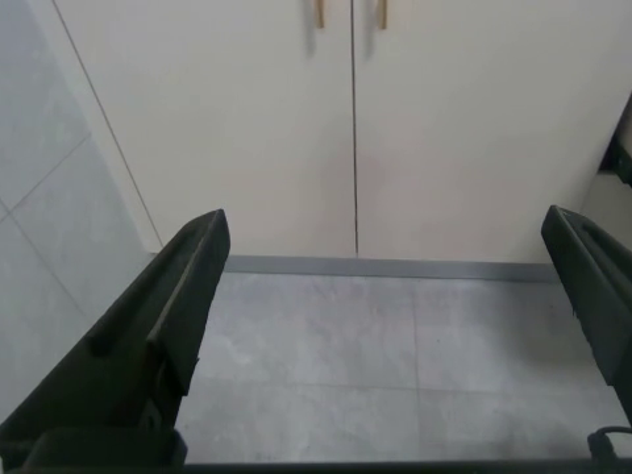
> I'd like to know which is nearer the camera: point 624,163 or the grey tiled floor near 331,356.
point 624,163
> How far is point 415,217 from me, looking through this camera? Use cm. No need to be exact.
82
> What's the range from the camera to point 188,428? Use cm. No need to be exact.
80
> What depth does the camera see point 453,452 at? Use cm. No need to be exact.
70
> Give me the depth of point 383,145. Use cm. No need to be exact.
72
